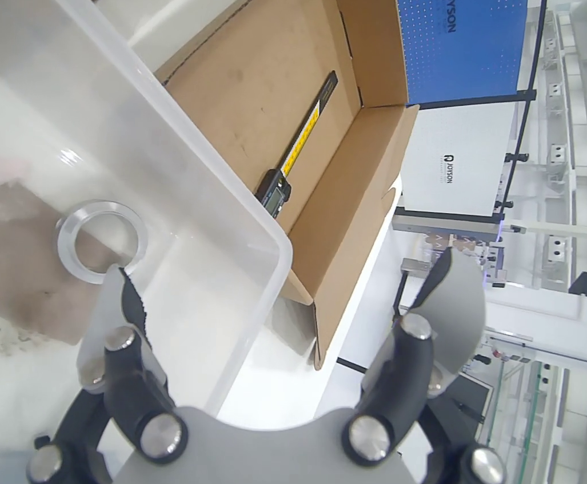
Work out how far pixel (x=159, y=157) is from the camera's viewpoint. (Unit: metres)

0.120 m.

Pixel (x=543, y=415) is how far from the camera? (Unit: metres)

3.899 m.

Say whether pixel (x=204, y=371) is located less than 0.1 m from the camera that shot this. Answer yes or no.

No.

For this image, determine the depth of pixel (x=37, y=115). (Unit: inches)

4.8 in.

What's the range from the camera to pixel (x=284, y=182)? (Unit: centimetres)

27.9 cm.

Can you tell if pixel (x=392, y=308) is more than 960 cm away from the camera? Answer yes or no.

No.

